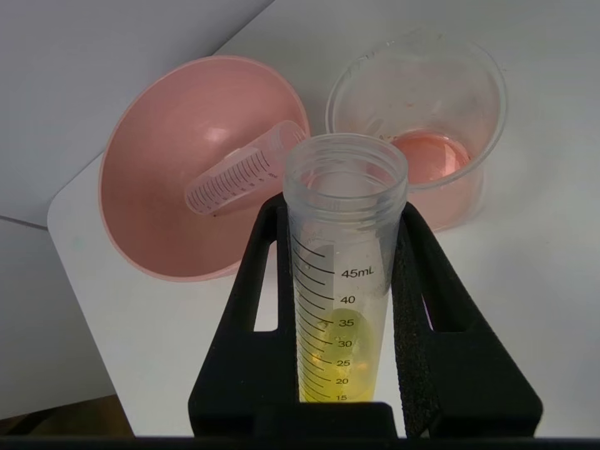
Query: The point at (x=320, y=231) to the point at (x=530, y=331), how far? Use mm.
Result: roughly 200 mm
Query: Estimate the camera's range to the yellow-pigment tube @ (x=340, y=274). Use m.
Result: 0.112 m, roughly.
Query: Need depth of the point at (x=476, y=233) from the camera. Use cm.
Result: Close to 26.4 cm.
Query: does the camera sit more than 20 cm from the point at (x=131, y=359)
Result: Yes
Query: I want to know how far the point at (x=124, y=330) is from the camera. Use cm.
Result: 33.6 cm.
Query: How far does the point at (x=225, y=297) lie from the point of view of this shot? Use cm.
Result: The camera is 31.4 cm from the point at (x=225, y=297).
